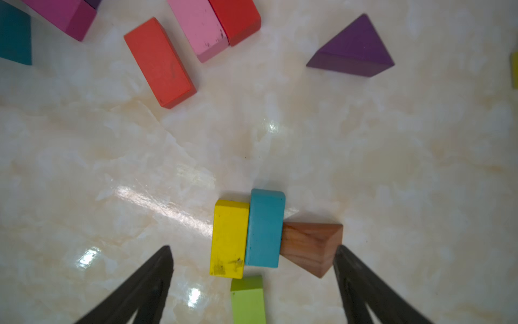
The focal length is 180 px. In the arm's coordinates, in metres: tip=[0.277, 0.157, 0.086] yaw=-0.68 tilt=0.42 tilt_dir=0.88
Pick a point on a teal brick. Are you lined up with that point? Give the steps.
Teal brick: pixel (265, 227)
Going straight down, the gripper lands at: (254, 214)
Error right in the image ≈ 0.009 m
Error up in the image ≈ -0.012 m
Image right, in the arm's axes = (cos(yaw), sin(yaw)) = (cos(-0.68), sin(-0.68)) = (0.778, -0.629)
Image up, in the arm's axes = (-sin(yaw), cos(yaw)) = (0.629, 0.778)
Move = error right × image right + error up × image up = 0.009 × (0.778, -0.629) + (-0.012) × (0.629, 0.778) = (-0.001, -0.015) m
New position = tip + move = (0.277, 0.157) + (-0.001, -0.015) = (0.276, 0.142) m
Length of the move = √((-0.001)² + (-0.015)²) = 0.015 m
Lined up (within 0.02 m)? 0.015 < 0.02, so yes
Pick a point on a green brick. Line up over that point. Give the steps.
Green brick: pixel (248, 300)
Going straight down, the gripper lands at: (254, 214)
Error right in the image ≈ -0.005 m
Error up in the image ≈ -0.076 m
Image right, in the arm's axes = (cos(yaw), sin(yaw)) = (cos(-0.68), sin(-0.68)) = (0.778, -0.629)
Image up, in the arm's axes = (-sin(yaw), cos(yaw)) = (0.629, 0.778)
Move = error right × image right + error up × image up = -0.005 × (0.778, -0.629) + (-0.076) × (0.629, 0.778) = (-0.052, -0.056) m
New position = tip + move = (0.277, 0.157) + (-0.052, -0.056) = (0.225, 0.101) m
Length of the move = √((-0.052)² + (-0.056)²) = 0.076 m
Lined up to begin with (within 0.02 m)? 0.076 ≥ 0.02, so no
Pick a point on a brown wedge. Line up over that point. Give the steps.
Brown wedge: pixel (311, 246)
Going straight down, the gripper lands at: (254, 214)
Error right in the image ≈ 0.050 m
Error up in the image ≈ -0.027 m
Image right, in the arm's axes = (cos(yaw), sin(yaw)) = (cos(-0.68), sin(-0.68)) = (0.778, -0.629)
Image up, in the arm's axes = (-sin(yaw), cos(yaw)) = (0.629, 0.778)
Move = error right × image right + error up × image up = 0.050 × (0.778, -0.629) + (-0.027) × (0.629, 0.778) = (0.022, -0.052) m
New position = tip + move = (0.277, 0.157) + (0.022, -0.052) = (0.299, 0.105) m
Length of the move = √(0.022² + (-0.052)²) = 0.056 m
Lined up to begin with (within 0.02 m)? 0.056 ≥ 0.02, so no
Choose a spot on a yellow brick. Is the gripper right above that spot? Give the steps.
Yellow brick: pixel (229, 239)
Going straight down, the gripper lands at: (254, 214)
Error right in the image ≈ -0.022 m
Error up in the image ≈ -0.023 m
Image right, in the arm's axes = (cos(yaw), sin(yaw)) = (cos(-0.68), sin(-0.68)) = (0.778, -0.629)
Image up, in the arm's axes = (-sin(yaw), cos(yaw)) = (0.629, 0.778)
Move = error right × image right + error up × image up = -0.022 × (0.778, -0.629) + (-0.023) × (0.629, 0.778) = (-0.032, -0.004) m
New position = tip + move = (0.277, 0.157) + (-0.032, -0.004) = (0.245, 0.153) m
Length of the move = √((-0.032)² + (-0.004)²) = 0.032 m
Lined up (within 0.02 m)? 0.032 ≥ 0.02, so no
